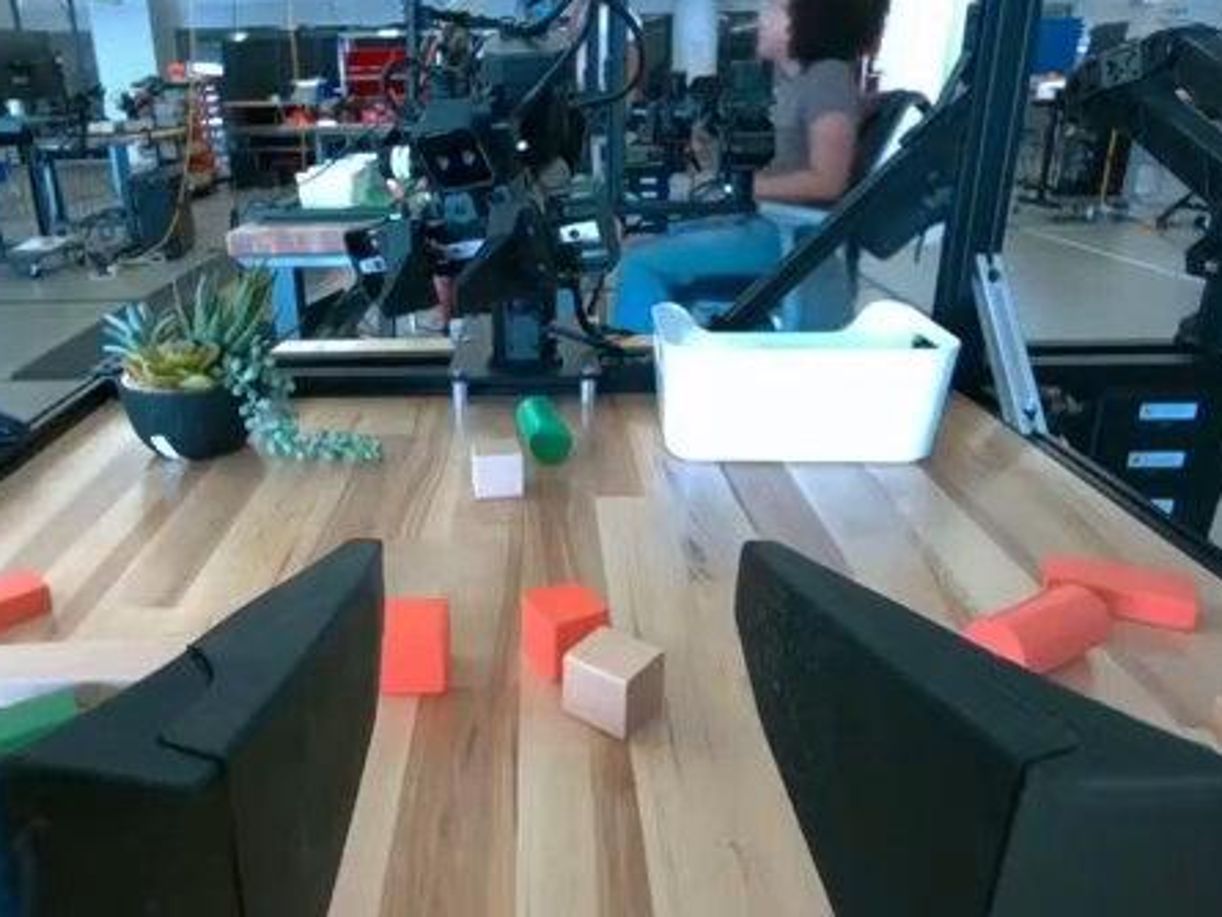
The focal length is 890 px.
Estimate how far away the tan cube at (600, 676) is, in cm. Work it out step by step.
True size ≈ 4.2 cm
Edge pixels: (566, 662), (660, 702)
Size in the image = √((660 - 566)² + (702 - 662)²) = 102 px
Distance from the camera = focal length · true size / size in the image = 890 · 4.2 / 102 = 36.6 cm
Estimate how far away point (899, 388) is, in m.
0.585
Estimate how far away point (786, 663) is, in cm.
9.4
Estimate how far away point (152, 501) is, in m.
0.582
